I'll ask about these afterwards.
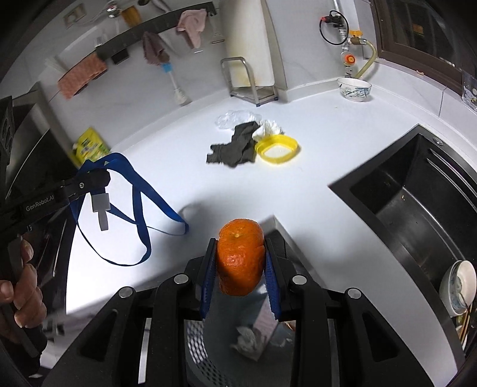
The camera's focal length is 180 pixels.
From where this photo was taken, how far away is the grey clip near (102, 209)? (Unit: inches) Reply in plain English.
Estimated at 5.9 in.
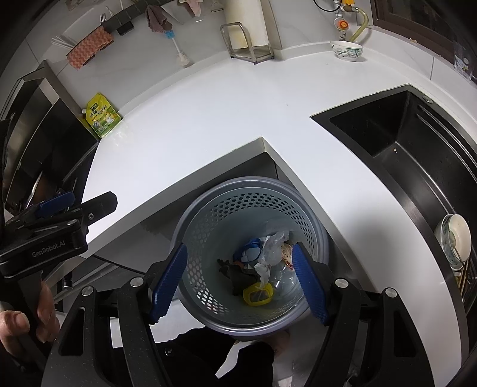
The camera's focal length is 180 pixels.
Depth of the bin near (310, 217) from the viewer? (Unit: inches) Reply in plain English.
I'd say 10.4 in.
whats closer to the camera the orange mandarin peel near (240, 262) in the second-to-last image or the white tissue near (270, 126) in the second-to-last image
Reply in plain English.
Closer: the orange mandarin peel
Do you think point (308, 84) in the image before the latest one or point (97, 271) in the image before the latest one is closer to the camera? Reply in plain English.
That would be point (97, 271) in the image before the latest one.
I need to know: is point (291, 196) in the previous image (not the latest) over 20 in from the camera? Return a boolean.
False
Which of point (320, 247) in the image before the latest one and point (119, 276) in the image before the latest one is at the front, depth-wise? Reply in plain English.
Closer: point (320, 247) in the image before the latest one
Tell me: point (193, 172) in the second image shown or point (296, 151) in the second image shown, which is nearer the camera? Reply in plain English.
Looks like point (296, 151) in the second image shown.
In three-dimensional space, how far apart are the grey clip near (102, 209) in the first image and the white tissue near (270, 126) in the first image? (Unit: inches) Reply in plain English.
Looks like 13.0 in.
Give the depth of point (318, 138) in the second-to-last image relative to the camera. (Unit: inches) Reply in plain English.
Depth: 13.2 in.
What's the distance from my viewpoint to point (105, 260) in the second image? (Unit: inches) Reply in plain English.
Point (105, 260) in the second image sits about 15.2 in away.
